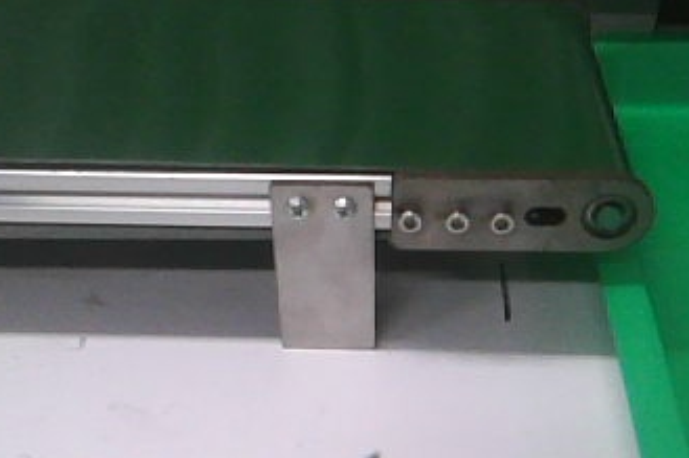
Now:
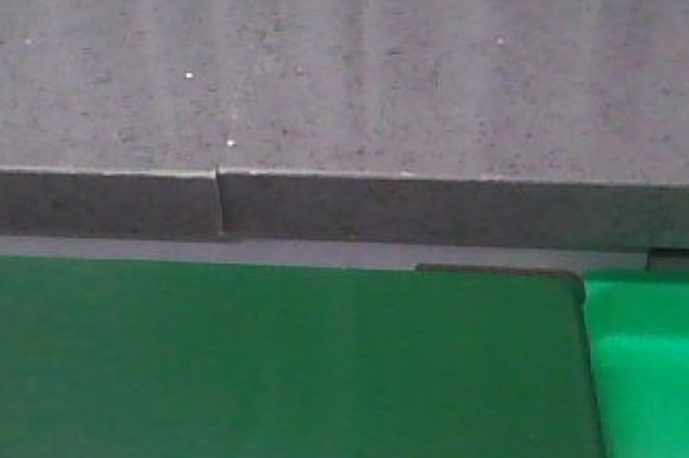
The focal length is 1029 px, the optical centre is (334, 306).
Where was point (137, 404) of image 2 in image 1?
[83, 97]
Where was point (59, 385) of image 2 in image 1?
out of view
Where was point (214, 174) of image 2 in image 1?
out of view
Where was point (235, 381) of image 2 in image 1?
[197, 79]
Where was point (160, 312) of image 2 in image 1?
[113, 30]
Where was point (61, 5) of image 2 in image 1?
out of view
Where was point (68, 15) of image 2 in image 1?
out of view
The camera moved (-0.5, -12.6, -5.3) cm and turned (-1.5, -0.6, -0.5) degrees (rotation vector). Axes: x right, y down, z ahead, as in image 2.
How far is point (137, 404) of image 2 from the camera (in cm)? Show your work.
Match in image 1: (83, 97)
Lens distortion: small
Corrected for the turn = (83, 97) rotated by (1.5, 0.6, 0.5) degrees = (95, 67)
Disparity in y = 67 - 404 = -337 px
Pixels from centre = 67 - 306 = -239 px
Depth = (focal length * move down - pixels from centre * move ahead) / disparity = (1029 * (-12.6) - (-239) * (-5.3)) / (-337) = (-12965.4 - 1266.7) / (-337) = -14232.1 / (-337) = 42.2 cm
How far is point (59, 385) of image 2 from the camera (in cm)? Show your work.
Match in image 1: out of view, so can't triangulate
Depth ≈ 43.4 cm
